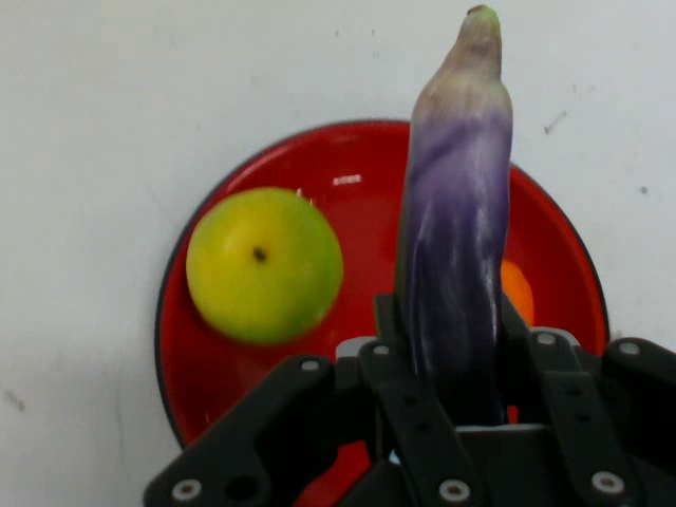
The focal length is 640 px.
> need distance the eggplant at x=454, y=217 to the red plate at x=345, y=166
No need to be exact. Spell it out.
nine inches
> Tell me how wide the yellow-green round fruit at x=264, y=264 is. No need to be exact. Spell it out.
three inches
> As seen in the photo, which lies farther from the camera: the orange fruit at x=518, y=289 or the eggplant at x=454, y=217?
the orange fruit
